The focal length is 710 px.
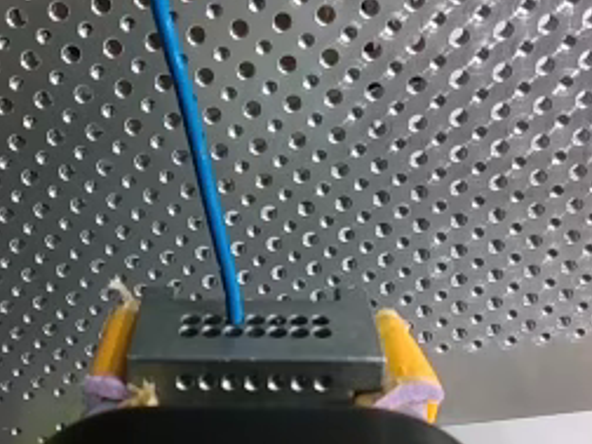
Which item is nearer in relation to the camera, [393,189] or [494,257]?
[393,189]

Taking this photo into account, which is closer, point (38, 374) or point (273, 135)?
point (273, 135)

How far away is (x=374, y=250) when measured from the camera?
397 mm

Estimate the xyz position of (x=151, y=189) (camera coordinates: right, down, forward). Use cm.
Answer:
(-7.6, -1.7, 36.9)

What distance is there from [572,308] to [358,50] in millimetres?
205

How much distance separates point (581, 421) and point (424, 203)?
206 millimetres

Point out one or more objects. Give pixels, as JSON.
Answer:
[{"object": "dark grey connector block", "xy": [257, 344]}, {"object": "blue cable", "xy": [186, 111]}]

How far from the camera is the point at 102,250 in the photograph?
1.269ft

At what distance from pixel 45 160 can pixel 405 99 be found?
184 mm

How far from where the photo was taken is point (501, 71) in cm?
35.2

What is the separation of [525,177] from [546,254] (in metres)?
0.053

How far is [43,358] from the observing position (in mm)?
425

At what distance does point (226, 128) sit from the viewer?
0.353 meters

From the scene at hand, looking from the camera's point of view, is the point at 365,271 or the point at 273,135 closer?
the point at 273,135

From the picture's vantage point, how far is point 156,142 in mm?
358

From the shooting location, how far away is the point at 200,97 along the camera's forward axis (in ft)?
1.128

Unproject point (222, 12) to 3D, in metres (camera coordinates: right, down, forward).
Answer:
(-0.034, -0.096, 0.324)

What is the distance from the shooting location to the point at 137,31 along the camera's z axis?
325 mm
